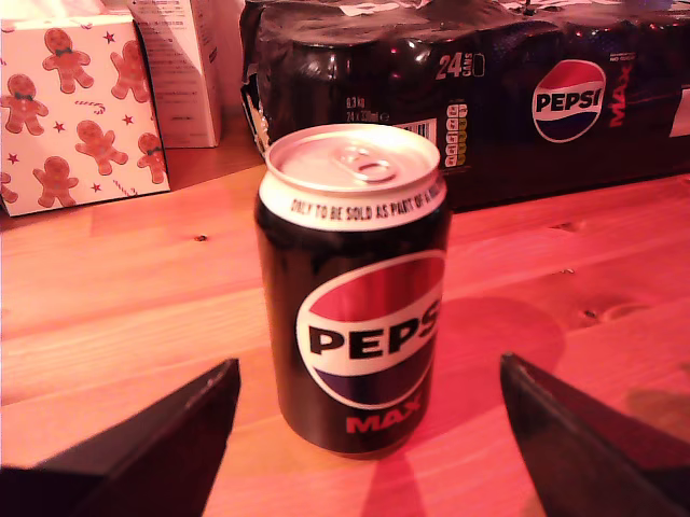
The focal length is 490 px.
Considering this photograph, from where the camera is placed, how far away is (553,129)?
1.138 feet

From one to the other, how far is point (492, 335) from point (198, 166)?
11.87 inches

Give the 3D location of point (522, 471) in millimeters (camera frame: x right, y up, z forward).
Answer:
(65, -79, 187)

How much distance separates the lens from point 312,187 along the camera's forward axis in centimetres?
13.3

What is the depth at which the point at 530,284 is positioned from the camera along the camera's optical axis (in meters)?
0.29

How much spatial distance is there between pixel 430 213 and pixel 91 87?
292 millimetres

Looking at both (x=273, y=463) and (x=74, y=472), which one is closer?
(x=74, y=472)

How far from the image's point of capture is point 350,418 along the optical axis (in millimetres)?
173

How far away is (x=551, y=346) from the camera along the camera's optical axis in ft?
0.80

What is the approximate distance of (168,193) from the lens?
389mm

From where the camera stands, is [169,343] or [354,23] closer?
[169,343]

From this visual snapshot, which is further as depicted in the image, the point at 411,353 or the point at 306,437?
the point at 306,437

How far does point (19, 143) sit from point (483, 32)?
1.028ft

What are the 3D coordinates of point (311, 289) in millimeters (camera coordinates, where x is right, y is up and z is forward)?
(-12, -7, 144)

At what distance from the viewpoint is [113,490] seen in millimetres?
78

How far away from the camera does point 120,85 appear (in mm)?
336

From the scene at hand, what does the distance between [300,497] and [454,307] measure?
133mm

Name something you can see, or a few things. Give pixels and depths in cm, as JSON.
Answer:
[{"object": "lone can", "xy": [356, 285], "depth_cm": 14.1}]
